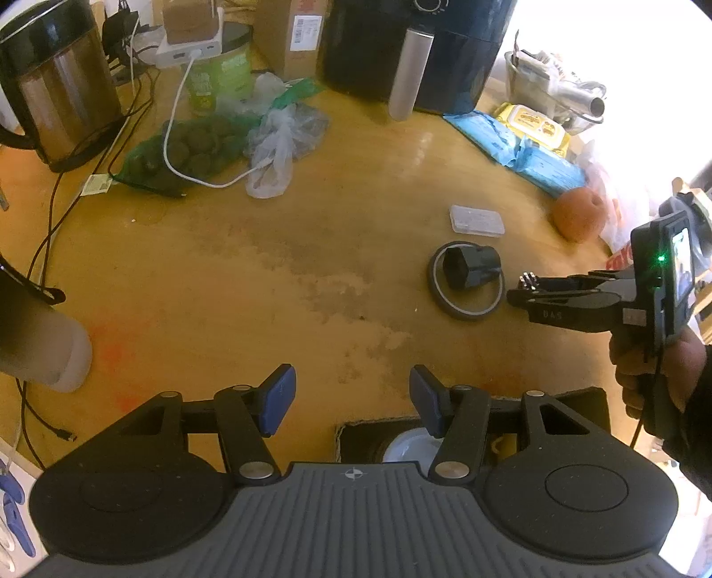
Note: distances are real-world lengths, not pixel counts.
The segment joining the spot at pixel [180, 37] and the spot at pixel [533, 454] has a length of 429 mm.
The spot at pixel [534, 80] is at a depth of 395 mm.
As the crow flies, the spot at pixel [200, 206] to the spot at pixel [448, 268] is 272 mm.
In this image, the depth of the spot at pixel [200, 206] is roughly 325 mm.
